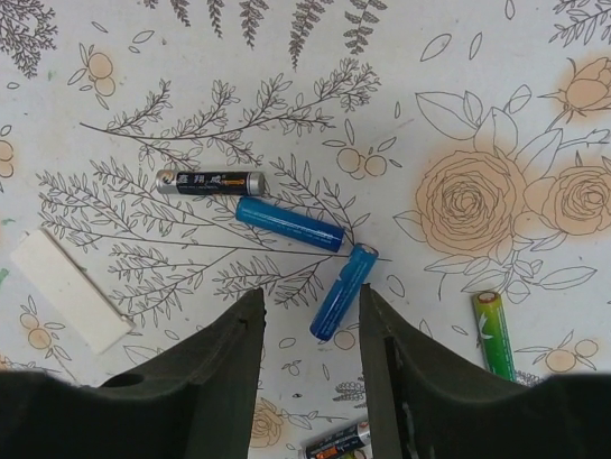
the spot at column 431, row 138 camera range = 16.3 cm
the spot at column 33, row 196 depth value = 19.7 cm
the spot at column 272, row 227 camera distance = 17.2 cm
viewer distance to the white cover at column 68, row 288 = 20.1 cm
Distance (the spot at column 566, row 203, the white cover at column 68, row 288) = 21.1 cm
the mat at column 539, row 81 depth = 15.2 cm
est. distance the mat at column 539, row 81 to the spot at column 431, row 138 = 4.1 cm
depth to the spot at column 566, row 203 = 16.0 cm
